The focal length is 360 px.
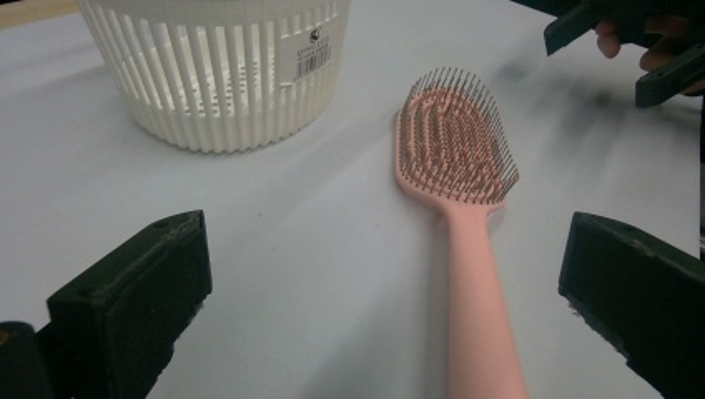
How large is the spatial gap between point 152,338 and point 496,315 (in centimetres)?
13.3

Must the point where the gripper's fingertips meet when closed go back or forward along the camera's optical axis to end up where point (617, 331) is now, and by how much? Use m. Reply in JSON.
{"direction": "back", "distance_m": 0.040}

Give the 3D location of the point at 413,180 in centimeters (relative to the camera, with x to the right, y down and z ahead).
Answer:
(3.7, -1.2, 22.1)

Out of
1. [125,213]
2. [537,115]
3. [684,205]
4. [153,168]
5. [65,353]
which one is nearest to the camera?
[65,353]

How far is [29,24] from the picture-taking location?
0.965 feet

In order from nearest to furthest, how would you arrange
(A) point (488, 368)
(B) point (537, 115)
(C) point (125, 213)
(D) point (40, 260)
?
(A) point (488, 368), (D) point (40, 260), (C) point (125, 213), (B) point (537, 115)

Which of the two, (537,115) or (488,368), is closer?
(488,368)

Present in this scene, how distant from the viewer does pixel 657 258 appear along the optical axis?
0.215ft

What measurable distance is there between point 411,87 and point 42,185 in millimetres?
266

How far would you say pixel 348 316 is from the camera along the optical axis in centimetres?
17.1

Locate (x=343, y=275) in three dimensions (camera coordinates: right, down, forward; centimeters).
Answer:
(-0.5, 3.9, 18.5)

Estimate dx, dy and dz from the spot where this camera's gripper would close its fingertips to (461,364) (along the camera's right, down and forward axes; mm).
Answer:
(33, 57, 27)

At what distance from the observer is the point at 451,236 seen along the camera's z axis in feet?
0.61

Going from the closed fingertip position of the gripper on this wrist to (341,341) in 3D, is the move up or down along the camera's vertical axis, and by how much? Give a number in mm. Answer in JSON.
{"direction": "down", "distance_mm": 57}

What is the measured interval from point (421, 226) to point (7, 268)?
0.670 feet

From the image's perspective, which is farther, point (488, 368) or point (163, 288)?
point (488, 368)

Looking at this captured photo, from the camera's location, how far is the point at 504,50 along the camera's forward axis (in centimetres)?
38.9

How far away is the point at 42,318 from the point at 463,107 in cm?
27.7

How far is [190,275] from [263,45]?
0.14m

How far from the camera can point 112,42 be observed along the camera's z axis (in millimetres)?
177

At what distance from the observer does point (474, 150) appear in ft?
0.82

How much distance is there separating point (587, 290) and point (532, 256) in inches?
5.57

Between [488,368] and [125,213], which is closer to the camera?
[488,368]

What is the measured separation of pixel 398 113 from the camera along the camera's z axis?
0.28m

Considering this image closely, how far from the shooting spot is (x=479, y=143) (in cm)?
25.5

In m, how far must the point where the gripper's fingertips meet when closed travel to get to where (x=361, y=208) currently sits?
0.10

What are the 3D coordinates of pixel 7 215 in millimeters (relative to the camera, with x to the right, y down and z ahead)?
(-173, 8, 180)
